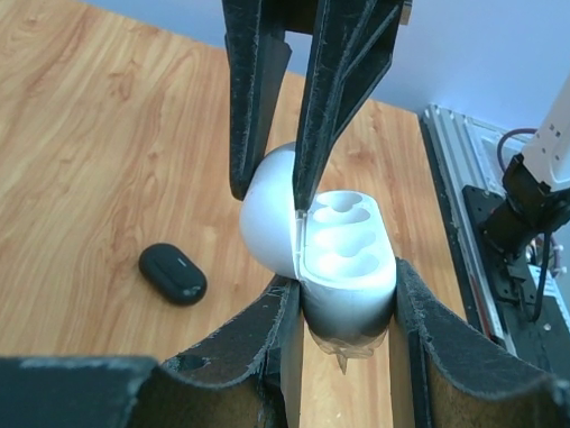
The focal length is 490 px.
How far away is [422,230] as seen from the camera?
23.97 inches

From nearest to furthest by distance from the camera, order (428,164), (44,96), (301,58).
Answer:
(44,96)
(428,164)
(301,58)

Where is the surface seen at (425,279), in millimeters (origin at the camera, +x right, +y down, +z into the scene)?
(166, 76, 555)

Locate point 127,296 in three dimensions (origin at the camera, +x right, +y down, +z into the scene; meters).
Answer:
(-0.131, 0.069, 0.434)

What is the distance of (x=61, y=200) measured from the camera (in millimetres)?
478

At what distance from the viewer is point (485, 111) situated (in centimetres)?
85.1

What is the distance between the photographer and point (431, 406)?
0.199 ft

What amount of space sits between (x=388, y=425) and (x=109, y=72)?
20.11 inches

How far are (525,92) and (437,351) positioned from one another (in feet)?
2.886

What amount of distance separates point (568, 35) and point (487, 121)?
0.198m

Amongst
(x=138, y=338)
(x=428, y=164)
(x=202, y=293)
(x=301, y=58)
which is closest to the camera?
(x=138, y=338)

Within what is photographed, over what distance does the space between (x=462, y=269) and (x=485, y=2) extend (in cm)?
42.2

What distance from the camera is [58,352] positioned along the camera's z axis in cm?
38.8

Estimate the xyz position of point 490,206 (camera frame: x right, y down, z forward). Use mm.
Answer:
(302, -12, 676)

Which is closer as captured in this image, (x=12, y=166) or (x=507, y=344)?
(x=12, y=166)

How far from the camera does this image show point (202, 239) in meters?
0.497

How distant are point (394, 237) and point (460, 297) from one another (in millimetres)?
106

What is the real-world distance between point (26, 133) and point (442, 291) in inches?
18.51

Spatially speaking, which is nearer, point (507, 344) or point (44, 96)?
point (507, 344)

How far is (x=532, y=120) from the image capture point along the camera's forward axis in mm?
860

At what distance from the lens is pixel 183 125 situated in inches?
23.61

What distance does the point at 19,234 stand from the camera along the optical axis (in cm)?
44.4

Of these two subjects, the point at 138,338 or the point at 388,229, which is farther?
the point at 388,229
